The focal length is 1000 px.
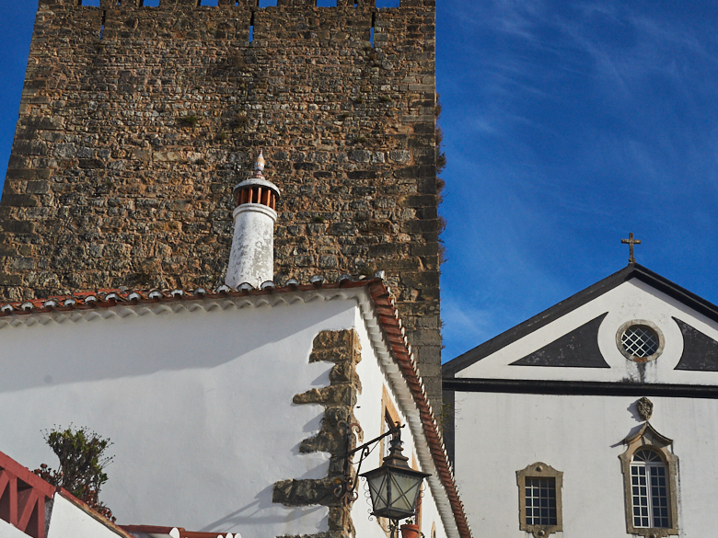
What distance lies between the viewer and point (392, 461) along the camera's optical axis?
696cm

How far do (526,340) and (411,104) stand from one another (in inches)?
194

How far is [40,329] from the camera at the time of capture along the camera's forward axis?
808cm

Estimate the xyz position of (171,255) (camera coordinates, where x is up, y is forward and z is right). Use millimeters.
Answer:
(176, 12730, -2376)

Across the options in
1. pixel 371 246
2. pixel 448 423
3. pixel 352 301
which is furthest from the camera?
pixel 448 423

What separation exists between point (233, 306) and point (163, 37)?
7.70 m

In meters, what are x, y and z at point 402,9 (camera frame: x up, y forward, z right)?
(3.71, 14.33, 0.62)

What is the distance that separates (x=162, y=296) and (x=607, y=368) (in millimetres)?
10260

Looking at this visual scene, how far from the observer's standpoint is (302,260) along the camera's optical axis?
12592 mm

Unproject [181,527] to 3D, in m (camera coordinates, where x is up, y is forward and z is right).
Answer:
(-1.84, 7.14, -1.26)

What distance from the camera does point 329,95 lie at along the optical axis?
45.1ft

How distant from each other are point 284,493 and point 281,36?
8.70 metres

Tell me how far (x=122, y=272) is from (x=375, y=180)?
343 cm

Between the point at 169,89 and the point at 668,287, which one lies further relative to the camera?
the point at 668,287

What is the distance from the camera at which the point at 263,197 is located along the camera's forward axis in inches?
434

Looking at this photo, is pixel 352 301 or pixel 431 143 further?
pixel 431 143

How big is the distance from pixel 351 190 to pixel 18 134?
464 centimetres

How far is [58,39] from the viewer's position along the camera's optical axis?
1435cm

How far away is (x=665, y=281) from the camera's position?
16.8m

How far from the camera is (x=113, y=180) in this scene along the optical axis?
1326 centimetres

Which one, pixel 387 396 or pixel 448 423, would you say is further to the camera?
pixel 448 423

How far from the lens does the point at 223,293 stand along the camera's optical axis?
7.57 metres

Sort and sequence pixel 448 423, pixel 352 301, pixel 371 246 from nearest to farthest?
pixel 352 301 < pixel 371 246 < pixel 448 423
